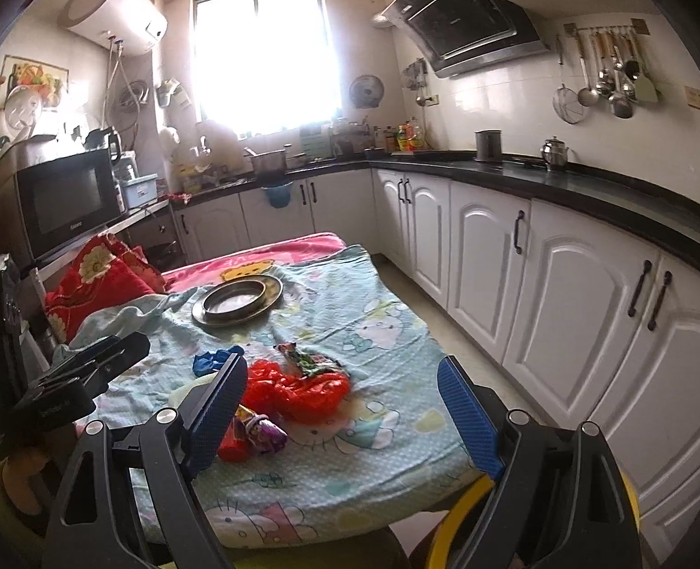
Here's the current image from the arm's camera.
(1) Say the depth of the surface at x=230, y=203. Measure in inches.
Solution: About 60.5 in
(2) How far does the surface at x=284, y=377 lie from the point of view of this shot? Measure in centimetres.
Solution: About 30.6 cm
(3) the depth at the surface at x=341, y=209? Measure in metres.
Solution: About 1.729 m
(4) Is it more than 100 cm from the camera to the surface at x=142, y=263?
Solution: Nope
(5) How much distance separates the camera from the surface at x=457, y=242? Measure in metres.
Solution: About 1.023 m
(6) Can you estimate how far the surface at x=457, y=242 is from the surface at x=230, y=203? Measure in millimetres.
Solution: About 1287 mm
